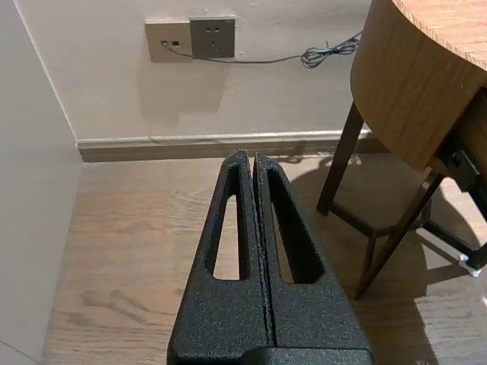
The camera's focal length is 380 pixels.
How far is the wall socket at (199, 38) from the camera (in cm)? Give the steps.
Actual span ≈ 17.3 cm
Endpoints: (148, 43), (234, 35)
Apparent span = √((234 - 148)² + (43 - 35)²) = 86 px
Depth = focal length × actual span / apparent span = 380 × 17.3 / 86 = 76.4 cm
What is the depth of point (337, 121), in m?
0.982
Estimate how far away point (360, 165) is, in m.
1.031
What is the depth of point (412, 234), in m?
0.901
